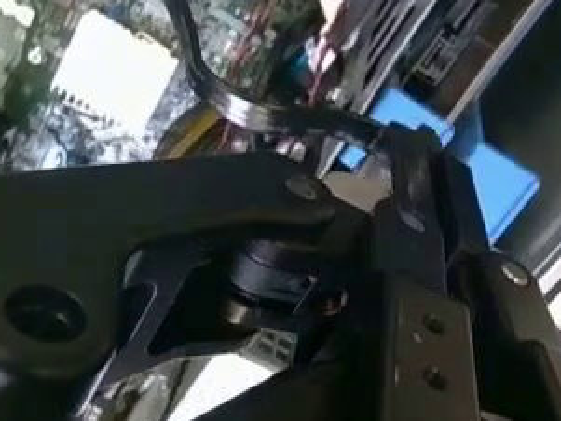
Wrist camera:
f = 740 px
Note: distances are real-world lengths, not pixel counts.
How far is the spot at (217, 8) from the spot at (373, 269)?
~0.251 metres
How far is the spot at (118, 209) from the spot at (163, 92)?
~0.268 metres
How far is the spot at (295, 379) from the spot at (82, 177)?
~0.036 metres
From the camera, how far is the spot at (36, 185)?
~0.089 metres
